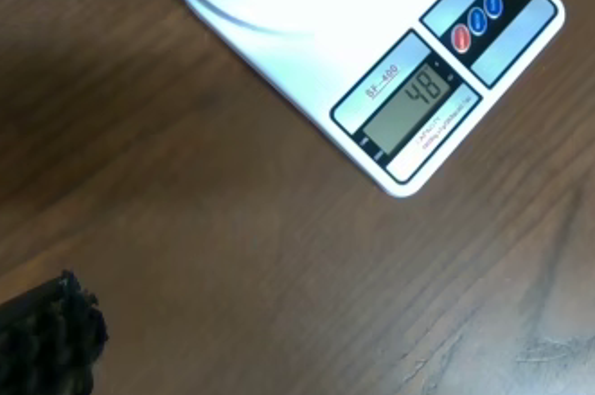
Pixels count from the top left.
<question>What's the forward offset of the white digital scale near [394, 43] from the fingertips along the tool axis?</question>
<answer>Approximately 23.1 cm.</answer>
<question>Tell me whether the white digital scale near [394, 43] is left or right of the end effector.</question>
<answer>Right!</answer>
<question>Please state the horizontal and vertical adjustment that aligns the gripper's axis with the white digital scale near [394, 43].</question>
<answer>1.1 cm to the right; 3.4 cm down.</answer>
